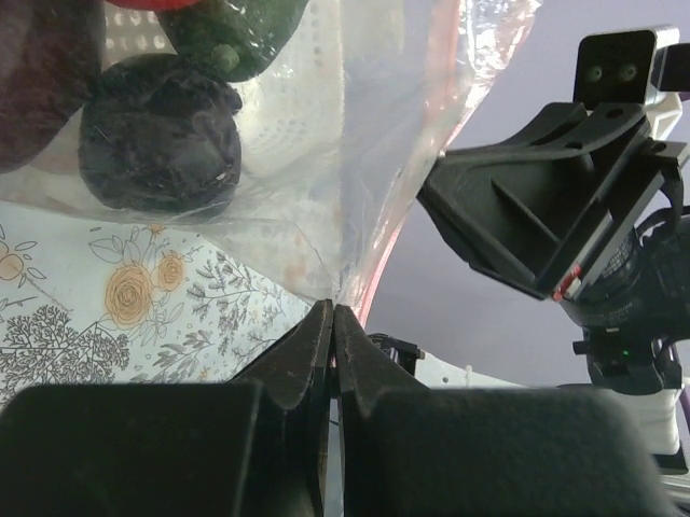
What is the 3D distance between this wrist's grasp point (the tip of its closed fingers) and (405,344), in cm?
35.9

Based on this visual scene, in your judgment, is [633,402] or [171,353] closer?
[171,353]

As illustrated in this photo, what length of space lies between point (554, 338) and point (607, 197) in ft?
1.971

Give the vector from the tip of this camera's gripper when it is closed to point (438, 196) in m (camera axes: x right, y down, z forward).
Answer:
(0.042, -0.044, 0.019)

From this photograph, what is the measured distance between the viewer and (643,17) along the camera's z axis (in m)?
0.609

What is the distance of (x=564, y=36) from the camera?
635mm

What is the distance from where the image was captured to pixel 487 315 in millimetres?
747

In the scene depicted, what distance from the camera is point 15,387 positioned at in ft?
0.651

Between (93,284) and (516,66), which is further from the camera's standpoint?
(516,66)

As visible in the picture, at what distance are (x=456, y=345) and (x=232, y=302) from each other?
511 millimetres

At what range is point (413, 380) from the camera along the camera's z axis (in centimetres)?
8.0

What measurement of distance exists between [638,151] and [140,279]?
0.290 m

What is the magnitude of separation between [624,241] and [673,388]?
0.560 feet

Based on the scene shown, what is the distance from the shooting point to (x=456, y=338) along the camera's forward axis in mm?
771

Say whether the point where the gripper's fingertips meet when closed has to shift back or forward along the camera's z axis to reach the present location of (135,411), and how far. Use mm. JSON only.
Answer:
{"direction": "back", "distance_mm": 117}

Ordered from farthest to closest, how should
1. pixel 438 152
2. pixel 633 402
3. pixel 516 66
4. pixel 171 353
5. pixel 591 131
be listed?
pixel 516 66, pixel 633 402, pixel 171 353, pixel 591 131, pixel 438 152

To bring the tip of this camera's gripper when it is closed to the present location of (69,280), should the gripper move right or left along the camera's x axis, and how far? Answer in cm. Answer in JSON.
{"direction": "left", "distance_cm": 14.2}

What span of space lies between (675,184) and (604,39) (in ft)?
0.292

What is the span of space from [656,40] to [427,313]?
60.4 cm

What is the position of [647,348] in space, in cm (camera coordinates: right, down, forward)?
(20.2, 5.6, 27.1)

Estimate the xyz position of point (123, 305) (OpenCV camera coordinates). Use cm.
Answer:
(-13.3, 2.7, 26.3)

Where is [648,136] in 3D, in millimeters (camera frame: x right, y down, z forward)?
(151, -61, 201)

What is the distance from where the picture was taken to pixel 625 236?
0.199m

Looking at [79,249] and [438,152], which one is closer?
[438,152]

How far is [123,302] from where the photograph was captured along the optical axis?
10.34 inches

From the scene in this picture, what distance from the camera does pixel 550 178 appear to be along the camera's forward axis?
0.639 feet

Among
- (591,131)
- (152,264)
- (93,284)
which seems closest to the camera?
(591,131)
